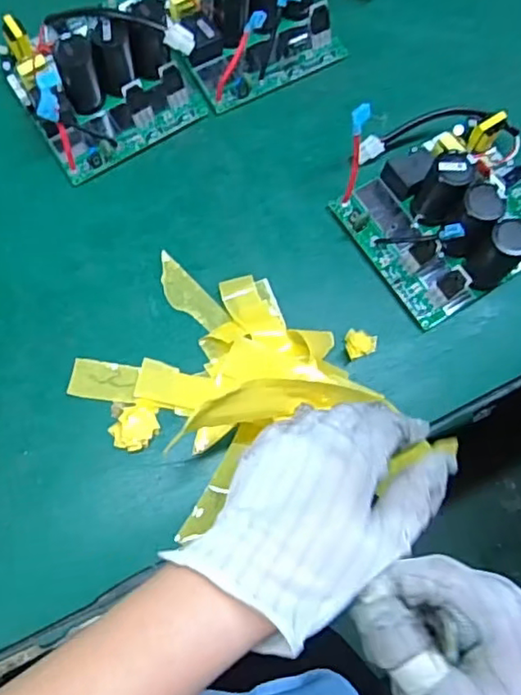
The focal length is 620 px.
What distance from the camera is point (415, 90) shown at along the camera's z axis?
535 mm

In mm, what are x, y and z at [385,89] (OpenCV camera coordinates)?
(99, -207, 535)

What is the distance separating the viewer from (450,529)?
1142mm

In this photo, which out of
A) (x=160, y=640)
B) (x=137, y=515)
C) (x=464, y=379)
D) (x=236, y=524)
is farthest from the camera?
(x=464, y=379)

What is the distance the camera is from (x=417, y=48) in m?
0.55

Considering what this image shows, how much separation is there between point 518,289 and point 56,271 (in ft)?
1.12

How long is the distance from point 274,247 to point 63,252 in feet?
0.52

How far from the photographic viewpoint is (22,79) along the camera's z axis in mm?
496

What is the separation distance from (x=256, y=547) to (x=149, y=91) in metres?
0.38

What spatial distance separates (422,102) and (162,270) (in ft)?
0.83

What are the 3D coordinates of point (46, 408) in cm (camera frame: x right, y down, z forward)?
(-15.2, 4.4, 42.5)

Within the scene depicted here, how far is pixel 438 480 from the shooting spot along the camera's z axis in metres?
0.30

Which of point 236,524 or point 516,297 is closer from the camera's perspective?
point 236,524

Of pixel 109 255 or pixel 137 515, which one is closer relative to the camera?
pixel 137 515

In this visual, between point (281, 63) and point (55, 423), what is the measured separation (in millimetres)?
341

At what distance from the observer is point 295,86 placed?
1.722 feet

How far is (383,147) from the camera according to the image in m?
0.49

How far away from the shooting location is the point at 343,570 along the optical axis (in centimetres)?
27.2

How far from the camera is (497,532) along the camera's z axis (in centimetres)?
112.5

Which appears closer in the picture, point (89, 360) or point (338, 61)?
point (89, 360)

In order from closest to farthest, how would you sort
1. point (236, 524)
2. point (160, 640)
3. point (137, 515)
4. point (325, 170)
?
point (160, 640) < point (236, 524) < point (137, 515) < point (325, 170)

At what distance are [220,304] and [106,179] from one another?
13.7 centimetres

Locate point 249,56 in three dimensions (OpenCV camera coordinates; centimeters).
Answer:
(-1.1, -23.0, 51.8)
